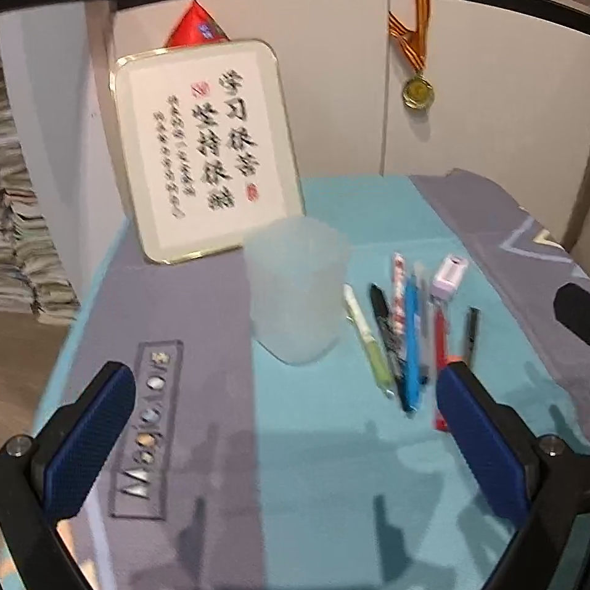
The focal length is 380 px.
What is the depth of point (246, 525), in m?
0.189
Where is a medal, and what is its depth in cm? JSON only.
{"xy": [417, 92], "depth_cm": 63.2}
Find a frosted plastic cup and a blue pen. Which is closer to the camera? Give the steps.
Frosted plastic cup: at (297, 259), depth ≈ 29.4 cm
Blue pen: at (410, 401), depth ≈ 25.0 cm
Comparison: 25.0 < 29.4
Answer: blue pen
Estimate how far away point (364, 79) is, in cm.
64.0
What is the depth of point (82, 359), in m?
0.297
